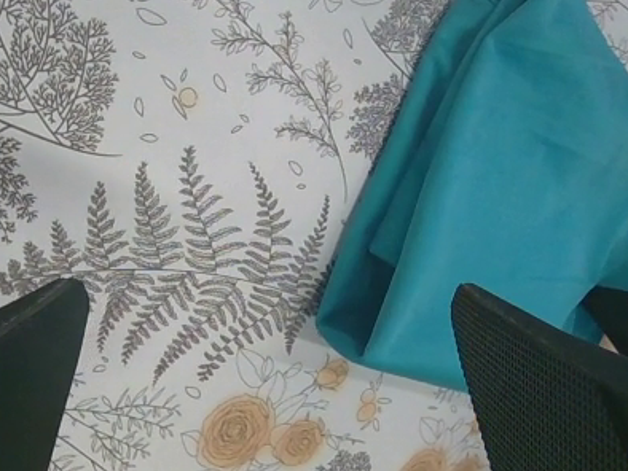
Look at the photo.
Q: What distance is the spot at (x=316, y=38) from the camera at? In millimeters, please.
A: about 256 millimeters
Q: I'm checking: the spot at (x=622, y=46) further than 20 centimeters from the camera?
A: yes
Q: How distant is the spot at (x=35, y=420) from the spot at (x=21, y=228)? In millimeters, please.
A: about 113 millimeters
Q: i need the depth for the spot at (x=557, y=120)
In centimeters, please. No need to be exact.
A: about 31 centimeters
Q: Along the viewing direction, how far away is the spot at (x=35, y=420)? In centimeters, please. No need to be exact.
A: about 12 centimeters
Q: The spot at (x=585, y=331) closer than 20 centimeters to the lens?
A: no
